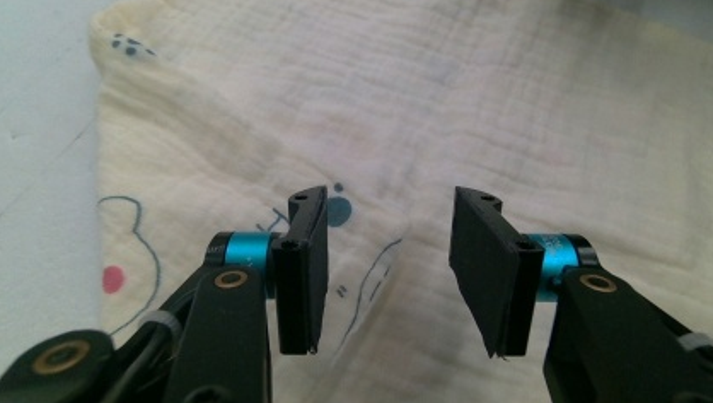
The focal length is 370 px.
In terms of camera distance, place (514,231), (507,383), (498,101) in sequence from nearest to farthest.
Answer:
(514,231), (507,383), (498,101)

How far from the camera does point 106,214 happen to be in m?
0.134

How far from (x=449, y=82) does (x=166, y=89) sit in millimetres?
120

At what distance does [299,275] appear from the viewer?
0.239 ft

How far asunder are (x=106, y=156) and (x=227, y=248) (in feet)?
0.324

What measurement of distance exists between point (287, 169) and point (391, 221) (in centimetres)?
4.5

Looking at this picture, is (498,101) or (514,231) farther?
(498,101)

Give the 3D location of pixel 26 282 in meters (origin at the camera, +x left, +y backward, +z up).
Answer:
(0.111, -0.124, -0.027)

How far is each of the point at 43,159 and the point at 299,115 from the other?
0.333 ft

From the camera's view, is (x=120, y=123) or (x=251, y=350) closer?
(x=251, y=350)

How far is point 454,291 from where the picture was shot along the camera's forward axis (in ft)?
0.416

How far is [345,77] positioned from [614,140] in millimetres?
118

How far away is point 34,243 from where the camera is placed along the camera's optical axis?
0.425 feet

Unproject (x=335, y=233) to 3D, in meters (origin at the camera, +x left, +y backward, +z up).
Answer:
(0.008, -0.134, -0.011)

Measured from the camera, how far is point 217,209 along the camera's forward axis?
0.136m

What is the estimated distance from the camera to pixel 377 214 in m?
0.138

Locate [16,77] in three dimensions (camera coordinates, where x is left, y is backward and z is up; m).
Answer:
(0.149, -0.160, 0.054)

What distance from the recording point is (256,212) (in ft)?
0.403

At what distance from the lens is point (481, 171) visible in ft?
0.482

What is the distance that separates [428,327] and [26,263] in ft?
0.456

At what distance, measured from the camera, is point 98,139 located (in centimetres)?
14.8

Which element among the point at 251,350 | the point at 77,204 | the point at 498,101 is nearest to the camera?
the point at 251,350

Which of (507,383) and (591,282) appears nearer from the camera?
(591,282)
